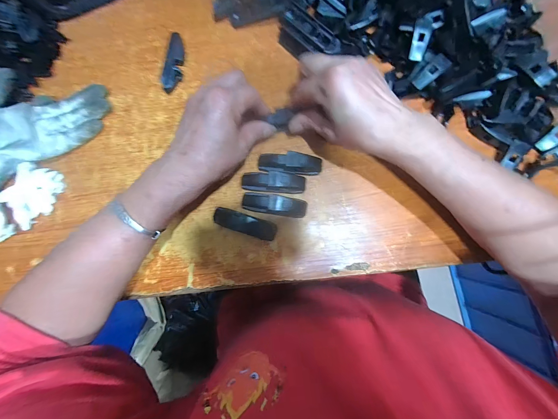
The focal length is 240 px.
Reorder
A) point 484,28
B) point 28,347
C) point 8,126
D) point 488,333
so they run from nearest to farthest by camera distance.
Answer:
point 28,347
point 484,28
point 8,126
point 488,333

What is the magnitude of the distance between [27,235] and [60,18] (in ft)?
0.949

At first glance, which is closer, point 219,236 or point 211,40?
point 219,236

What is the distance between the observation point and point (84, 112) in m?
0.294

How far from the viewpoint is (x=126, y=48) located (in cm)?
31.7

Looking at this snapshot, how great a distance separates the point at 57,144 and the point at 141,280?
188mm

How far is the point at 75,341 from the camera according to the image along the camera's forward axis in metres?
0.204

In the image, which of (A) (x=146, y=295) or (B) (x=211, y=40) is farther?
(B) (x=211, y=40)

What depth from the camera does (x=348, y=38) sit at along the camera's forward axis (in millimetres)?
286

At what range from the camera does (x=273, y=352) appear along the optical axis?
0.216 metres

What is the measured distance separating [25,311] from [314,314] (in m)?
0.246

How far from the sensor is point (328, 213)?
0.281 metres

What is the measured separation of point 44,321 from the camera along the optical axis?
0.189 meters

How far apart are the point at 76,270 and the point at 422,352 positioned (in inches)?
11.27

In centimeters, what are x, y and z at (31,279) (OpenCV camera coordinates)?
(-19.5, 5.5, 19.1)

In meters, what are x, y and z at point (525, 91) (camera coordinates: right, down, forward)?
(0.271, -0.129, 0.265)

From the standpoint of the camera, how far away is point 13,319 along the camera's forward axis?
0.603 ft

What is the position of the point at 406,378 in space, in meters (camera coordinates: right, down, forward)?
(0.093, 0.123, 0.177)

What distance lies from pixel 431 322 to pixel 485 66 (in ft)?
0.917

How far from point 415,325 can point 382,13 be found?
1.139 feet

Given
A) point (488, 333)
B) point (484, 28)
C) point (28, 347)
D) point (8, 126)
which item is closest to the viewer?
point (28, 347)

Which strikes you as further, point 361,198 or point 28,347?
point 361,198

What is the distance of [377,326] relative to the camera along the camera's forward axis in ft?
0.754
